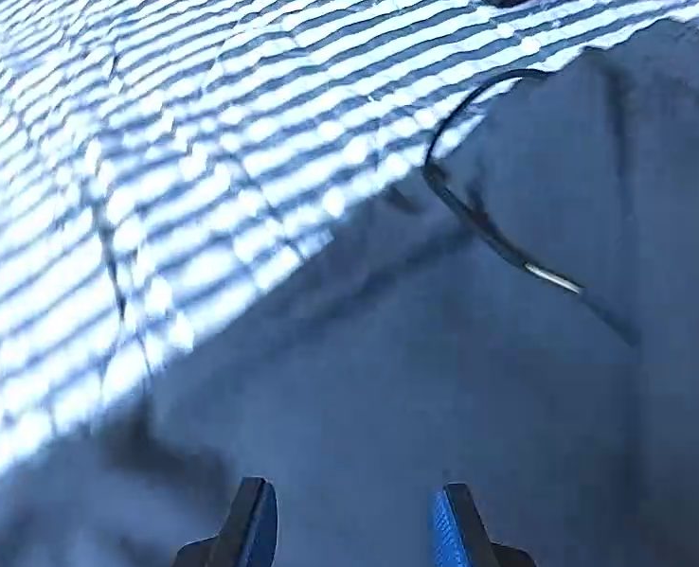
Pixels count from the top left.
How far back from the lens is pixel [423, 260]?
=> 27.6 centimetres
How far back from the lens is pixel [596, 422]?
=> 22.8 centimetres
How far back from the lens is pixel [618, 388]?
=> 23.6 centimetres
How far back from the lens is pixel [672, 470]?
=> 21.3 centimetres
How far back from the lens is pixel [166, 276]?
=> 29.5 centimetres
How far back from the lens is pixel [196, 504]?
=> 21.5 centimetres
